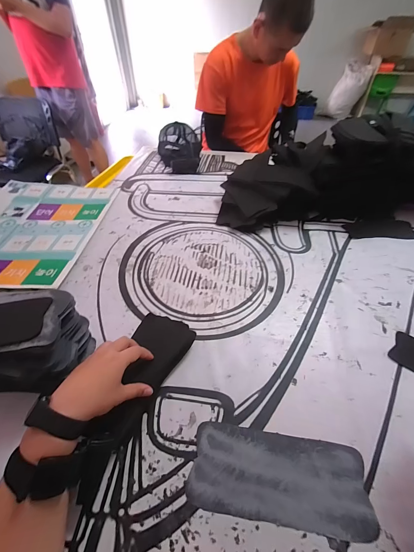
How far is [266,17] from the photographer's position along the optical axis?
0.888 meters

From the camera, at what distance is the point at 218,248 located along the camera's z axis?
25.95 inches

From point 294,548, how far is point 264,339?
0.892ft

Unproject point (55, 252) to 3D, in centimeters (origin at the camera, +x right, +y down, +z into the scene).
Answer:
(-37.5, -5.9, 63.7)

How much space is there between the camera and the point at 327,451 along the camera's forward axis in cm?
36.4

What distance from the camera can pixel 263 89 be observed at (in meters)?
1.171

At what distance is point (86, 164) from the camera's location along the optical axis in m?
2.261

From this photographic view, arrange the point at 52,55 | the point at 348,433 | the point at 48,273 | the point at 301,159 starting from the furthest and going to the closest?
the point at 52,55 → the point at 301,159 → the point at 48,273 → the point at 348,433

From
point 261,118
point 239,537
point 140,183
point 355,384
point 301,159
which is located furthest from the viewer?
point 261,118

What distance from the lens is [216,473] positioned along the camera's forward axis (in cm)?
34.6

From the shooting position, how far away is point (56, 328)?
0.353 m

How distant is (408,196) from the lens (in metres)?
0.729

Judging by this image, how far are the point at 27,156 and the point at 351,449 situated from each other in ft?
7.071

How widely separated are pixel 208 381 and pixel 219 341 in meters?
0.075

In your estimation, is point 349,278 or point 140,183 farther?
point 140,183

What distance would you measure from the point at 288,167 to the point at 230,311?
1.590 feet

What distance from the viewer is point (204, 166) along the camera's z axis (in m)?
1.006

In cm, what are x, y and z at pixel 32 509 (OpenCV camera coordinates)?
(-17.6, 23.7, 26.0)

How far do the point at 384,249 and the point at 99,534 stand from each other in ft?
2.573

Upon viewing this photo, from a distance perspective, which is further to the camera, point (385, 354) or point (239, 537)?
point (385, 354)

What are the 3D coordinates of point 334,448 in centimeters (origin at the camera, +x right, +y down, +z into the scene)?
(18.2, 24.7, 36.6)

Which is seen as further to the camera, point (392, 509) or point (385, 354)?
point (385, 354)

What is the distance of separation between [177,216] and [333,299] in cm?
47.3
